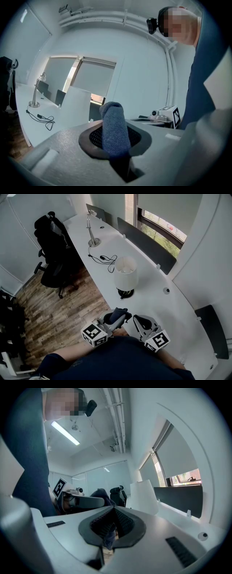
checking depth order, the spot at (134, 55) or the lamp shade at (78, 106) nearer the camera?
The lamp shade at (78, 106)
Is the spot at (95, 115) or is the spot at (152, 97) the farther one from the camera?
The spot at (152, 97)
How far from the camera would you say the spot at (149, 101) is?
31.1 inches
